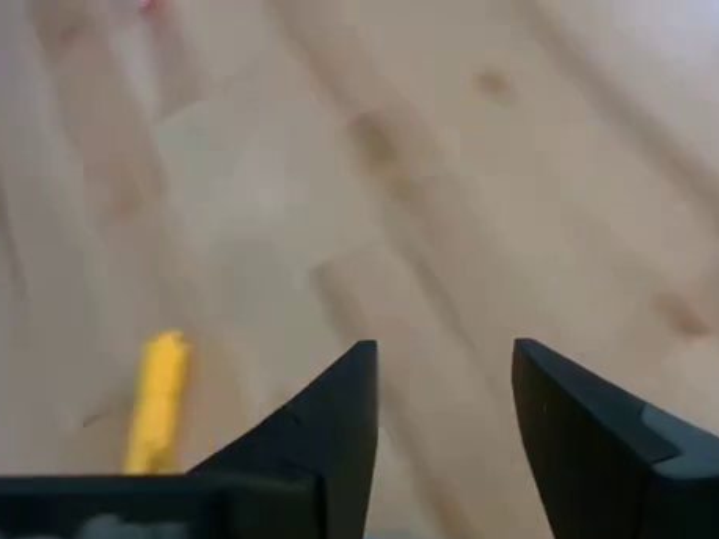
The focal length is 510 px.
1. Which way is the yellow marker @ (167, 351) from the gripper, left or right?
left
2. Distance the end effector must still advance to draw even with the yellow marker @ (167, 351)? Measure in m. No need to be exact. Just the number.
0.10
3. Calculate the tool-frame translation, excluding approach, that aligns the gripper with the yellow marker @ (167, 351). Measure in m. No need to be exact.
left 0.11 and down 0.05
